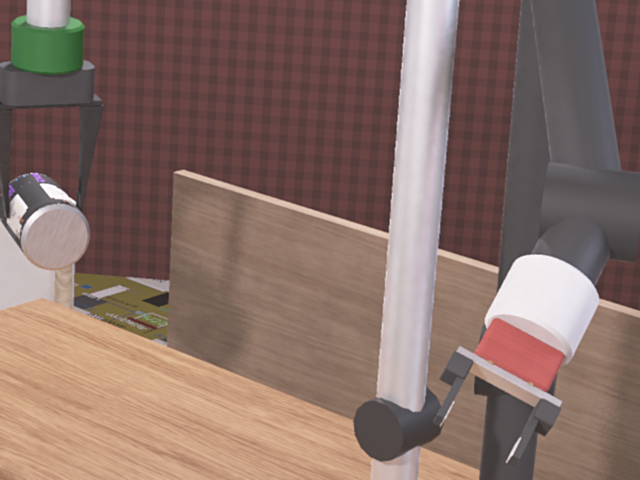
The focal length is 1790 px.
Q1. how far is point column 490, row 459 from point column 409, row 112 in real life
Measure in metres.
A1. 0.42 m

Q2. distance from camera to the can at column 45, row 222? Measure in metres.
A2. 1.85 m

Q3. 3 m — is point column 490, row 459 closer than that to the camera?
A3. yes

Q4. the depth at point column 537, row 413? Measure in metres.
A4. 1.31 m

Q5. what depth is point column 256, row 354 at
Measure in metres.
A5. 2.55 m

